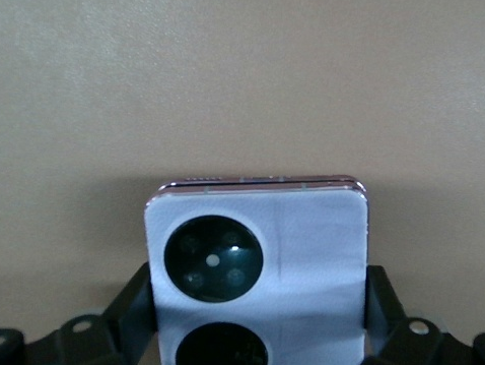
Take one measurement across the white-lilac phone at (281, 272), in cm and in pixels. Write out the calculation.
Real span ~ 7.2 cm
Endpoints: (151, 272), (364, 272)
Span in pixels = 364 - 151 = 213 px
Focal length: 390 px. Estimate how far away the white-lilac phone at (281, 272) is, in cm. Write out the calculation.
Distance from the camera = focal length * real span / span in pixels = 390 * 7.2 / 213 = 13.2 cm
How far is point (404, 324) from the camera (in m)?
0.110
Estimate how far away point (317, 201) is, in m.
0.129
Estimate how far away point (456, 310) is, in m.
0.198
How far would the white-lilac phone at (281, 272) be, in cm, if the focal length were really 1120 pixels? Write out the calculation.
Distance from the camera = focal length * real span / span in pixels = 1120 * 7.2 / 213 = 37.9 cm
